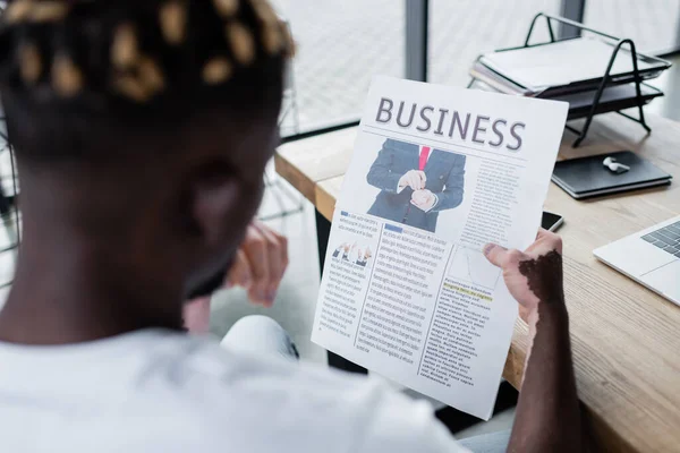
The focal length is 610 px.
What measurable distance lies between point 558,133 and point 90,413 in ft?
1.92

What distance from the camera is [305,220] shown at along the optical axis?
2.30 m

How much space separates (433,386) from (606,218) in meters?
0.36

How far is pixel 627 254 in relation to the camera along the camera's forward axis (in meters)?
0.79

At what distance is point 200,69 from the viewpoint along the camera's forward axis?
1.22 feet

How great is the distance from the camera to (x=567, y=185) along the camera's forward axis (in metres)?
0.96

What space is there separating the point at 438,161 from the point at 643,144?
53 cm

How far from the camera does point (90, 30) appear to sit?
35cm

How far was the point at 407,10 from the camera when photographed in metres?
2.50

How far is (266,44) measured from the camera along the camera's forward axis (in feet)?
1.33

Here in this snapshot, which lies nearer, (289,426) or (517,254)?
(289,426)

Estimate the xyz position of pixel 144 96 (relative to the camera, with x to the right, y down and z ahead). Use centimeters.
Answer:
(-12, -8, 36)

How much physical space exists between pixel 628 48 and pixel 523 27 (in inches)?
106

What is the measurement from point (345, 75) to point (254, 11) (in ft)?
9.59

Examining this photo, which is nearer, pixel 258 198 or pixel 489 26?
pixel 258 198

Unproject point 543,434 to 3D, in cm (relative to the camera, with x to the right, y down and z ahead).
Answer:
(20, 21, 60)

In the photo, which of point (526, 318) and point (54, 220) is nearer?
point (54, 220)

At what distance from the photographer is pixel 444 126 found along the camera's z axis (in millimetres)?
784

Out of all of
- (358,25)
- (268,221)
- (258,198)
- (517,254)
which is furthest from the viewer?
(358,25)

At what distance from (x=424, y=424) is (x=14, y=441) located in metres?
0.26

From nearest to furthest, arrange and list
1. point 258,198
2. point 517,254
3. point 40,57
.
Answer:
point 40,57
point 258,198
point 517,254

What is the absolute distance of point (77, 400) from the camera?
0.38 m

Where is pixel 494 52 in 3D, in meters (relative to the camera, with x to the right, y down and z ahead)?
(0.32, -0.36, 1.27)
